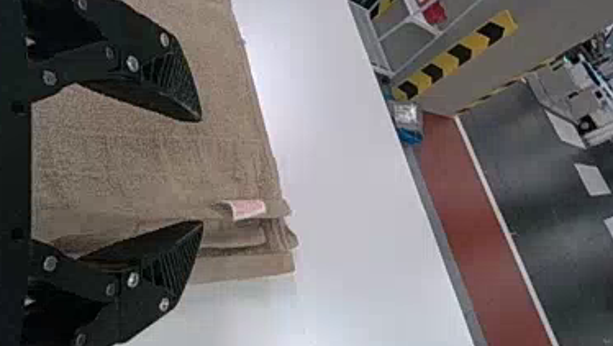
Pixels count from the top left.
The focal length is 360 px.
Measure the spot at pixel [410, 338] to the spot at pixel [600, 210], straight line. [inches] Just about 246.0in.
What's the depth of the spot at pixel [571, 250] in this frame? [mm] 3353mm from the camera.
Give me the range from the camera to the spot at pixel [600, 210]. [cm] Roughly 493.1cm from the viewpoint.
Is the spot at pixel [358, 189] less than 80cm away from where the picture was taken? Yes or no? yes
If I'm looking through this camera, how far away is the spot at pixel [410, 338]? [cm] Around 34.2cm.
